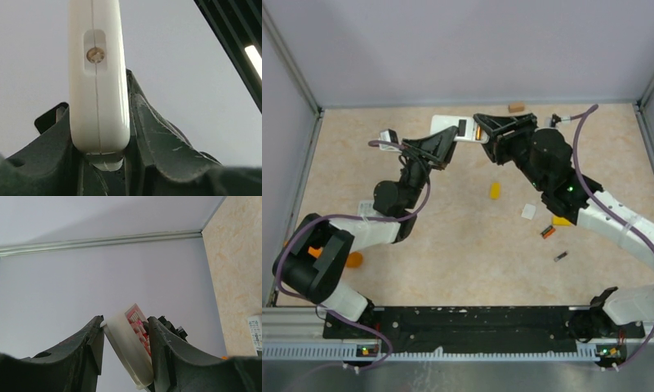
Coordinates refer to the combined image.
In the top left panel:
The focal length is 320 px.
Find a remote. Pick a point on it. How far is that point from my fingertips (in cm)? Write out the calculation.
Where the fingertips would meet: at (109, 100), depth ~ 14.9 cm
Remote: at (98, 82), depth ~ 9.0 cm
Forward = object depth - fingertip depth = 9.0 - 14.9 = -5.9 cm
Right of the fingertips ~ -0.3 cm
Down from the fingertips ~ -1.3 cm
Straight-line distance = sqrt(forward**2 + right**2 + down**2) = sqrt((-5.9)**2 + (-0.3)**2 + (-1.3)**2) = 6.0 cm
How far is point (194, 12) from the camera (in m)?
0.955
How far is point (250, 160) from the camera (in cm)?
89.3
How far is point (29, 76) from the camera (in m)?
0.794
